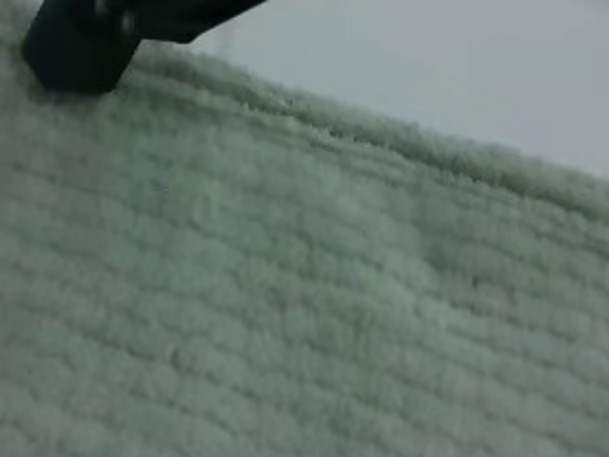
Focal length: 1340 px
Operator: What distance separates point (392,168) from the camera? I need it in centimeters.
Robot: approximately 31.0 cm
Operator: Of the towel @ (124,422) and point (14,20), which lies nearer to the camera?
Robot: the towel @ (124,422)
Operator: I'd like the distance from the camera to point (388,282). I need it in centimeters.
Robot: approximately 28.7 cm
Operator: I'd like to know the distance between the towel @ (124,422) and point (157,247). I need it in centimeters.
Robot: approximately 4.6 cm
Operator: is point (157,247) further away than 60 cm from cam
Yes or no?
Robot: no
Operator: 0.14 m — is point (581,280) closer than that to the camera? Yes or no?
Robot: no
